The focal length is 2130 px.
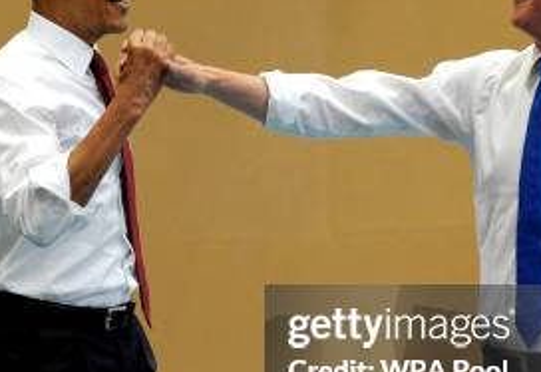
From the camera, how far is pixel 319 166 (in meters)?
8.08

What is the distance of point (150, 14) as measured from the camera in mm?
7466

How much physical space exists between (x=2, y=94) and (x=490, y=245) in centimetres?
115

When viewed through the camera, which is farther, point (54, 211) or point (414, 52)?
point (414, 52)

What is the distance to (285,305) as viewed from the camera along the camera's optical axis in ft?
25.9

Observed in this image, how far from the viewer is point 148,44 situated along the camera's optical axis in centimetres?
464

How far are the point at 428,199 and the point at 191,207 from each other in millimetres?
1218

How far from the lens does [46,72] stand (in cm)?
484

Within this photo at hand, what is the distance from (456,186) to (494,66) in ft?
11.9

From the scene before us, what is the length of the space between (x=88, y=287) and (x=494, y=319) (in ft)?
3.00

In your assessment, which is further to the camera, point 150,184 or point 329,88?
point 150,184

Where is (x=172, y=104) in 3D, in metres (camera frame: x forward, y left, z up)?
(7.58, 0.35, 0.29)

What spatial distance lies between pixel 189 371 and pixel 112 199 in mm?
2830

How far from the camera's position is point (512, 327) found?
4725 millimetres

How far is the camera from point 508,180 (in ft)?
15.6

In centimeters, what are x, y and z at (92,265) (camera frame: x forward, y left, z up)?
(484, 41, -18)

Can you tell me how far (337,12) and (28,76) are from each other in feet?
11.1

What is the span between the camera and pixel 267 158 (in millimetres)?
7899

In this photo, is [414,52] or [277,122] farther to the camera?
[414,52]

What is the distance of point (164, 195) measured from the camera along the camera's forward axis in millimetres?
7561

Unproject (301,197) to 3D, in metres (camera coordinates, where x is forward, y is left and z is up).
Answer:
(8.03, -0.12, -0.04)
